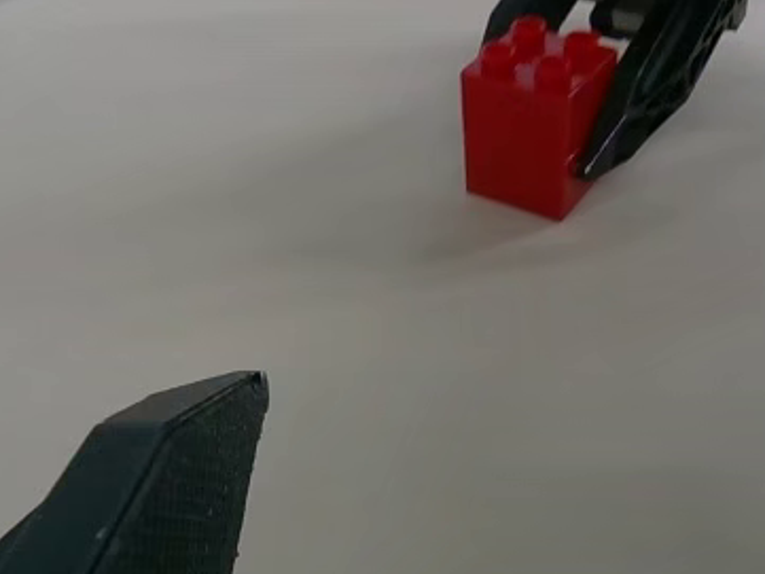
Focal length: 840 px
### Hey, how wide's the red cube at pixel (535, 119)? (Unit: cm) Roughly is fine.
Around 4 cm

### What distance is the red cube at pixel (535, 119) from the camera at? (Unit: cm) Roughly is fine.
Around 23 cm

